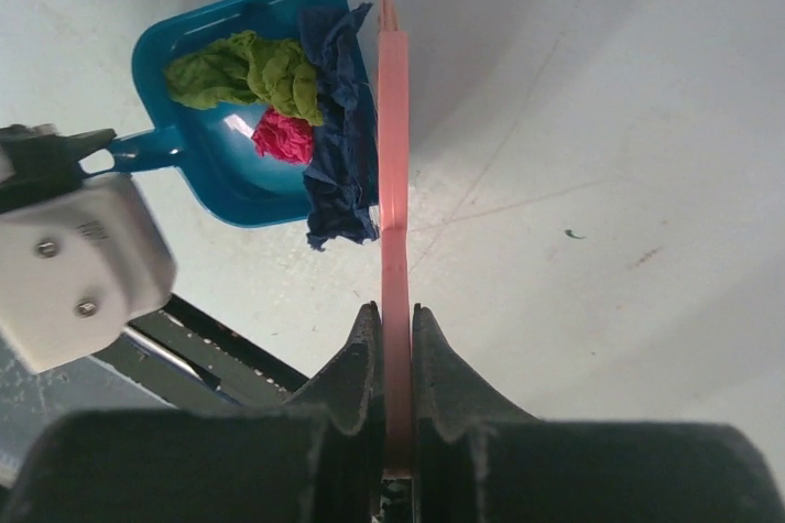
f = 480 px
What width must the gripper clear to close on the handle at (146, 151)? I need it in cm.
About 1.9 centimetres
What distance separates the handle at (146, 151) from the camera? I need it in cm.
About 25.4 centimetres
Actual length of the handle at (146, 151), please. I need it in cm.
About 3.6 centimetres
